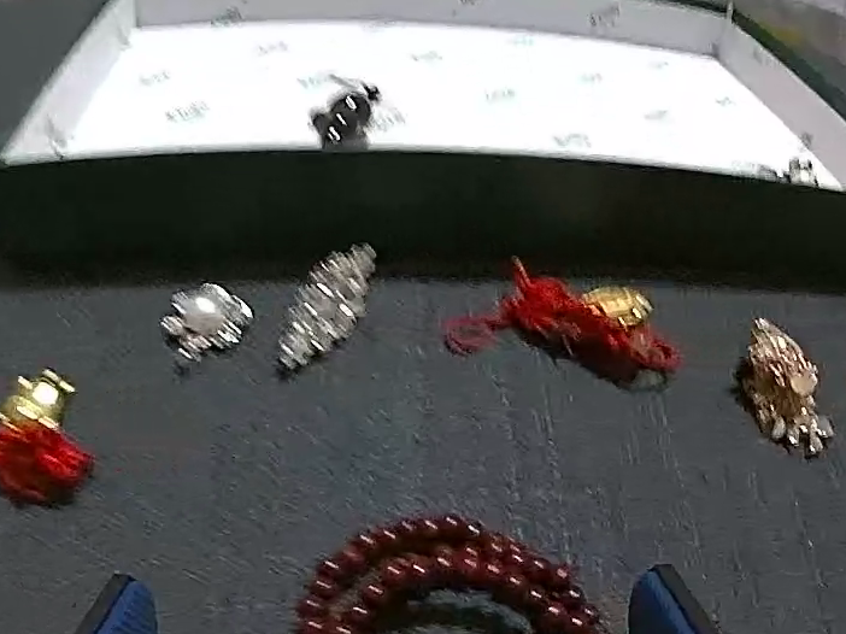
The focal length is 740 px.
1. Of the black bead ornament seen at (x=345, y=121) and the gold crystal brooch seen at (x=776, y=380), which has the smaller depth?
the gold crystal brooch
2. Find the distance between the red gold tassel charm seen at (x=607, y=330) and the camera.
around 7.1 inches
